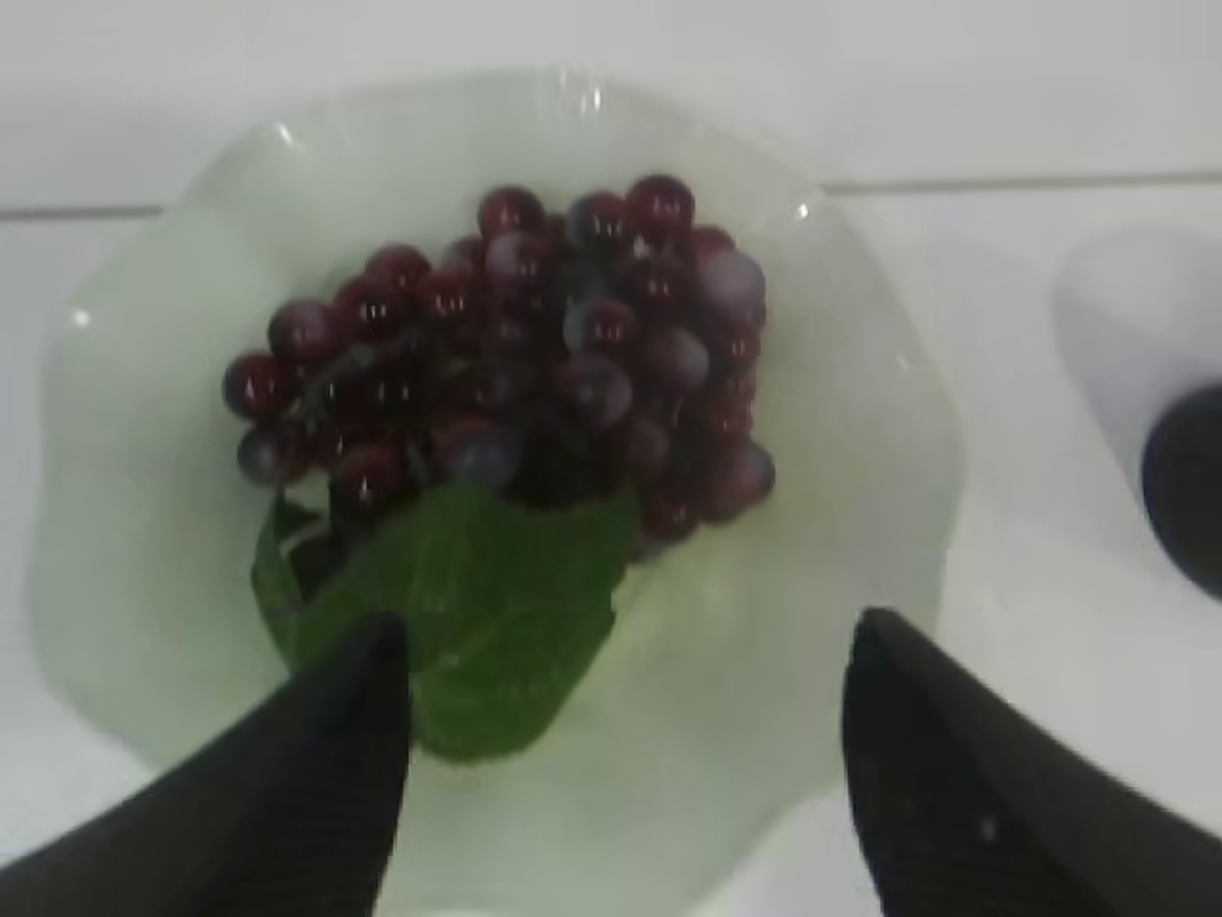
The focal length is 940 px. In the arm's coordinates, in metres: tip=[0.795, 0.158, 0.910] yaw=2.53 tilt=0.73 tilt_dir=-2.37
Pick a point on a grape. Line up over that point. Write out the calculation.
Grape: pixel (260, 383)
Where the gripper would land: (553, 711)
Offset right in the image ~ -0.075 m
Offset up in the image ~ 0.081 m
Image right, in the arm's axes = (cos(yaw), sin(yaw)) = (cos(2.53), sin(2.53)) = (-0.819, 0.574)
Image up, in the arm's axes = (-sin(yaw), cos(yaw)) = (-0.574, -0.819)
Move = offset right * image right + offset up * image up = -0.075 * (-0.819, 0.574) + 0.081 * (-0.574, -0.819) = (0.015, -0.109) m
Goal = tip + move = (0.795, 0.158) + (0.015, -0.109) = (0.810, 0.049) m
Distance to move = sqrt(0.015**2 + (-0.109)**2) = 0.110 m
Lined up already (within 0.02 m)? 0.110 >= 0.02, so no
